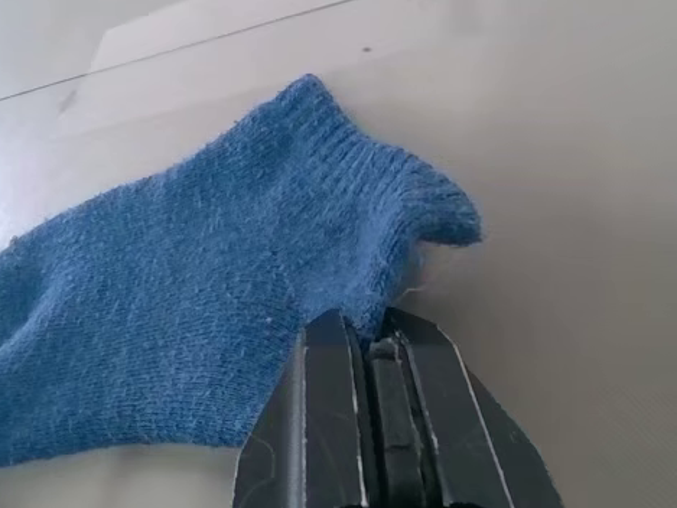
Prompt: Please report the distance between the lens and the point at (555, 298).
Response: About 97 mm from the camera.

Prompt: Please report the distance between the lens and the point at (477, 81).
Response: About 129 mm from the camera.

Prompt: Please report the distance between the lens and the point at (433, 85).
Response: About 134 mm from the camera.

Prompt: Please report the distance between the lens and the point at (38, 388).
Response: About 130 mm from the camera.

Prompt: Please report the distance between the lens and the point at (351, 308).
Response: About 92 mm from the camera.

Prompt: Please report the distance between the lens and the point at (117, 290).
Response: About 131 mm from the camera.

